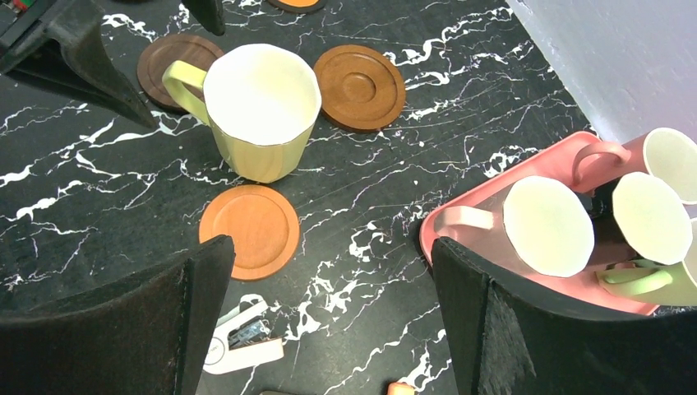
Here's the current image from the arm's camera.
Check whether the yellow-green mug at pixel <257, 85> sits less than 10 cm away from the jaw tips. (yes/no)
No.
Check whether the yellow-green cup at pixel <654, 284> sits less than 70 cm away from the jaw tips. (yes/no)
Yes.
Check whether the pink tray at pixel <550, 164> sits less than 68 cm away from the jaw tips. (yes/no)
Yes.
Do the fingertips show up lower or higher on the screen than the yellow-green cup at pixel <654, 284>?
Higher.
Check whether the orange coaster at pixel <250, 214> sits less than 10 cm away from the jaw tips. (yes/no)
No.
